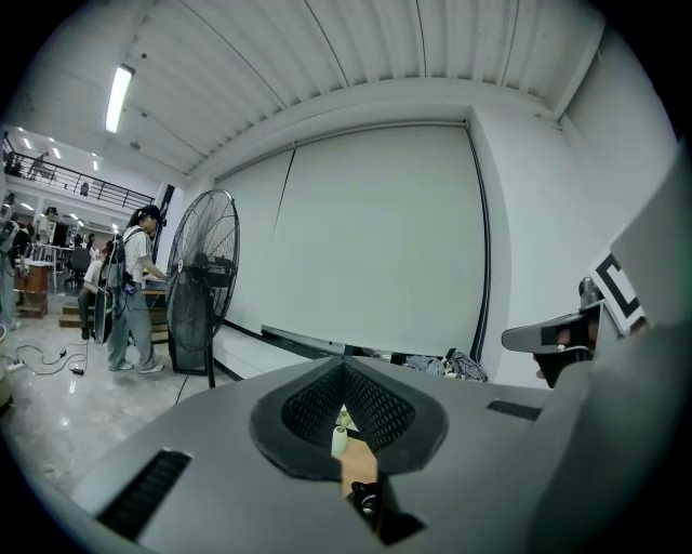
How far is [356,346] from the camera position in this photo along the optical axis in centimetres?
116.0

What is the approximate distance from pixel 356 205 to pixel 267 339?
1.539 meters

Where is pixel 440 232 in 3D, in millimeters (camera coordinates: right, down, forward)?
(667, -328, 1002)

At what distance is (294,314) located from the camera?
132.4cm

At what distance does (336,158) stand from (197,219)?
1.260 meters

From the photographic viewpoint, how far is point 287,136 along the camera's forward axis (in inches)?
56.11

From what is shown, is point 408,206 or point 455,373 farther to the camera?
point 408,206

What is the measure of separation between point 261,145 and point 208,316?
2.039 m

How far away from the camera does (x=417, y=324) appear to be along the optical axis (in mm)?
1021

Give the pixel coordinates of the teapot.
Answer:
[368,501]

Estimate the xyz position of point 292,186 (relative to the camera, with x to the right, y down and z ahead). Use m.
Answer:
(-0.504, -0.920, 1.445)

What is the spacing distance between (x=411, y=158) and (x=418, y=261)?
33.85 inches

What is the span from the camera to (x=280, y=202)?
58.18 inches

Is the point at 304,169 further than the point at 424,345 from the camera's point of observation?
Yes

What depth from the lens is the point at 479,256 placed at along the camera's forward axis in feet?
2.979

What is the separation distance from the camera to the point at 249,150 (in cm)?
160.2

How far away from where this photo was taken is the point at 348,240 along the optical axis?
47.70 inches

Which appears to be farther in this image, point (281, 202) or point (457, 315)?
point (281, 202)
